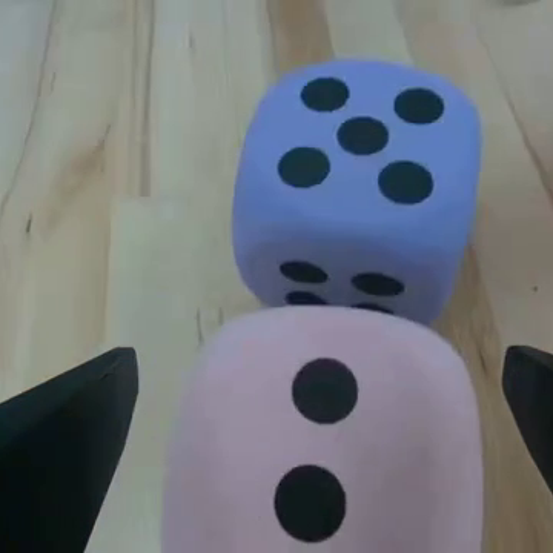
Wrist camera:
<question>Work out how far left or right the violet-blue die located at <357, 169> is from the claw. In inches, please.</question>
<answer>Right 0.5 in</answer>
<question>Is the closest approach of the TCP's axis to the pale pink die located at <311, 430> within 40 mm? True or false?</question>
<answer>True</answer>
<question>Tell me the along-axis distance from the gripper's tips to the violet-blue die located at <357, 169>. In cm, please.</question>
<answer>6.8 cm</answer>
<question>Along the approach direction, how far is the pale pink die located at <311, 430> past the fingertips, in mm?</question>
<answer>9 mm</answer>
